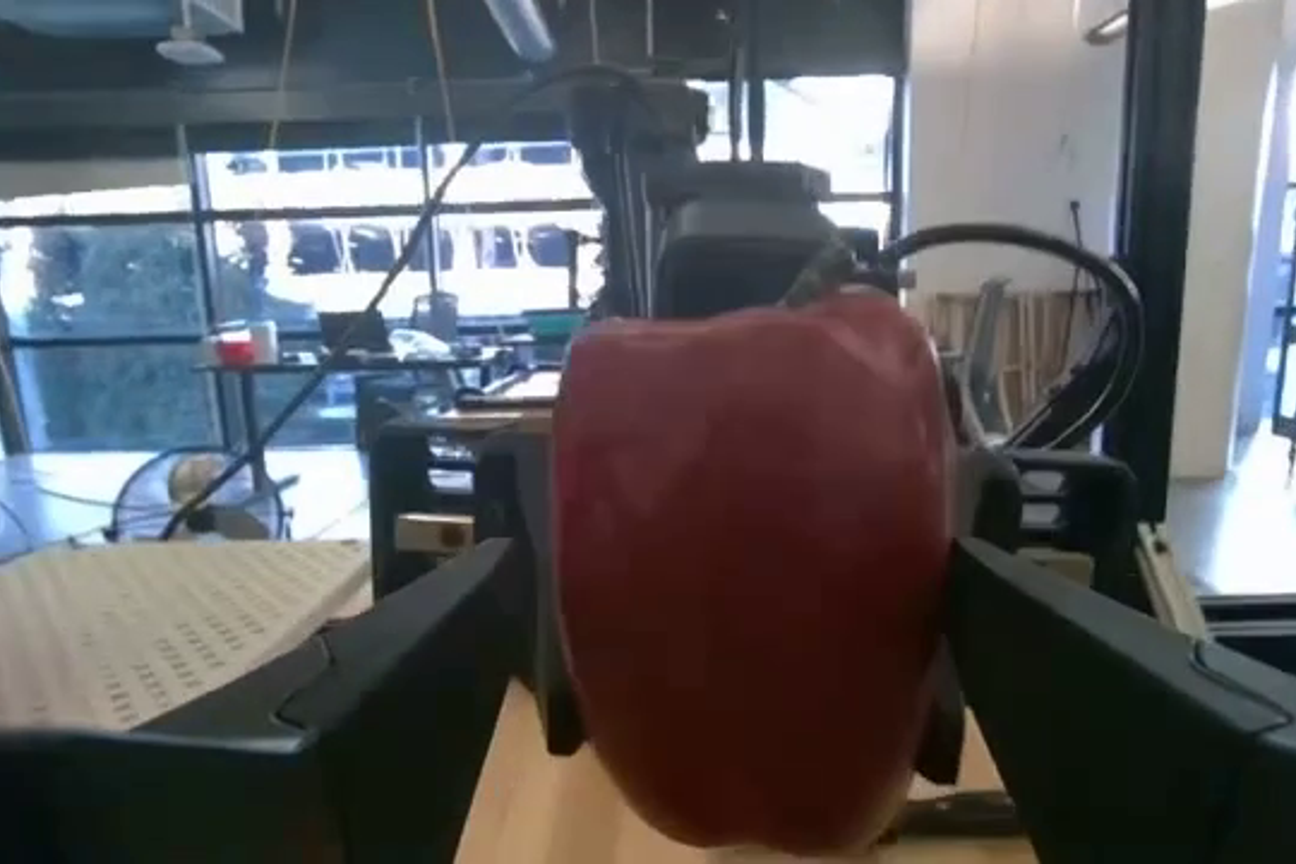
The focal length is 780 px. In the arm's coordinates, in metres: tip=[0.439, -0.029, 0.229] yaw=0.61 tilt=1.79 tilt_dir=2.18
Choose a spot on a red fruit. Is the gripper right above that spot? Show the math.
Red fruit: pixel (754, 447)
Going straight down, the gripper lands at: (744, 575)
Offset right in the picture ≈ 0.001 m
Offset up in the picture ≈ -0.009 m, ignoring height (the point only appears above the landing spot because of the viewpoint)
Picture right, in the arm's axes = (cos(yaw), sin(yaw)) = (cos(0.61), sin(0.61)) = (0.820, 0.573)
Picture up, in the arm's axes = (-sin(yaw), cos(yaw)) = (-0.573, 0.820)
Move = offset right × picture right + offset up × picture up = 0.001 × (0.820, 0.573) + (-0.009) × (-0.573, 0.820) = (0.006, -0.007) m
New position = tip + move = (0.439, -0.029) + (0.006, -0.007) = (0.445, -0.036) m
Distance to move = √(0.006² + (-0.007)²) = 0.009 m
Lined up (within 0.02 m)? 0.009 < 0.02, so yes
